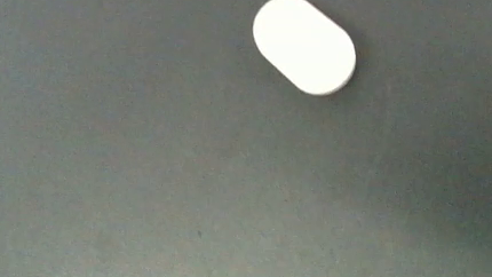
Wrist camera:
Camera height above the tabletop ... 25.9 centimeters
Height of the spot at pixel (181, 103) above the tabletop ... 0.0 centimeters
